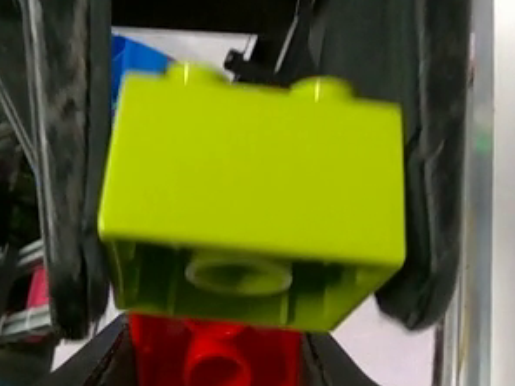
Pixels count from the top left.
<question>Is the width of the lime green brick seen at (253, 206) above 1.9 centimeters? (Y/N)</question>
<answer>Y</answer>
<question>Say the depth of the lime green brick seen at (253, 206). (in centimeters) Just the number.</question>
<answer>7.3</answer>
